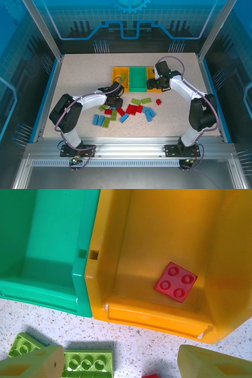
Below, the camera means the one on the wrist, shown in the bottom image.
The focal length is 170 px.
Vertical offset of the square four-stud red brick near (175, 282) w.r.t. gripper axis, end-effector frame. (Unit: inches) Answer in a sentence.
I'd say 0.3 inches up.
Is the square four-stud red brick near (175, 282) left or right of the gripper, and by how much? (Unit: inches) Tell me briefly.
2.2 inches to the right or so.
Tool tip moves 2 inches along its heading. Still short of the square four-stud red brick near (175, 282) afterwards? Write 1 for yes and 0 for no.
1
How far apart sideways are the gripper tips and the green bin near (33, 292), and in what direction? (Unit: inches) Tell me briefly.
Looks like 3.5 inches to the left.
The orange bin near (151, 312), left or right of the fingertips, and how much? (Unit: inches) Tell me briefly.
Probably 1.1 inches to the right.
